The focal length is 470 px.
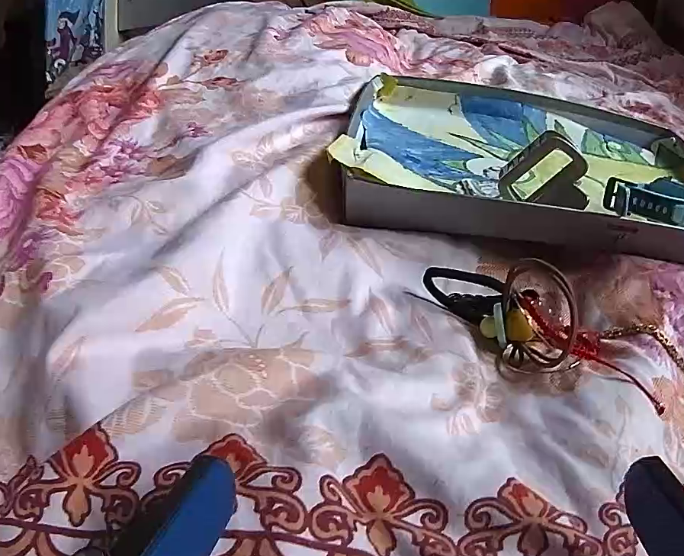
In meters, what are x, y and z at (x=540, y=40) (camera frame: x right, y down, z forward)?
(0.582, -0.773, 1.252)

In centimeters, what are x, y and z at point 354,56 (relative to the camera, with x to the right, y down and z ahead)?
(0.6, -25.9, 50.8)

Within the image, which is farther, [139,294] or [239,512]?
[139,294]

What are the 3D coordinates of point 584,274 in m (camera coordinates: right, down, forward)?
(0.162, -0.005, 0.287)

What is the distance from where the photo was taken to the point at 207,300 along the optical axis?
0.709 feet

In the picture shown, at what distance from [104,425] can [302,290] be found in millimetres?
132

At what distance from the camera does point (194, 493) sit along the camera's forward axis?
9.0 cm

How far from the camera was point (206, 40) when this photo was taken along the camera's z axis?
0.508m

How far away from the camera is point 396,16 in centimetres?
121.3

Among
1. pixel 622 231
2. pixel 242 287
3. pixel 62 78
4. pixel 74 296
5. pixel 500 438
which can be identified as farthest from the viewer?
pixel 62 78

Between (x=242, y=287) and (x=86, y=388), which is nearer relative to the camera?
(x=86, y=388)

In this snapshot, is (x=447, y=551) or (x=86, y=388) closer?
(x=447, y=551)

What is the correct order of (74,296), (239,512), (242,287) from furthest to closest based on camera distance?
(242,287), (74,296), (239,512)

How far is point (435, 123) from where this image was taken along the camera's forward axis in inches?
17.63

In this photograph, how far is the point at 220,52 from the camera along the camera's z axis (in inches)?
18.74

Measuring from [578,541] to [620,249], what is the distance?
0.227 meters

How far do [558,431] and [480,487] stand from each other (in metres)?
0.055

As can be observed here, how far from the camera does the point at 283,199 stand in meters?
0.286

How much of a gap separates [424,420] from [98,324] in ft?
0.447

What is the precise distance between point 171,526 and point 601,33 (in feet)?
5.648

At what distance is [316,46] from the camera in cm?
50.9

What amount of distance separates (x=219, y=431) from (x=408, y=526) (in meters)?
0.064

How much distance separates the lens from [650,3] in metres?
1.373
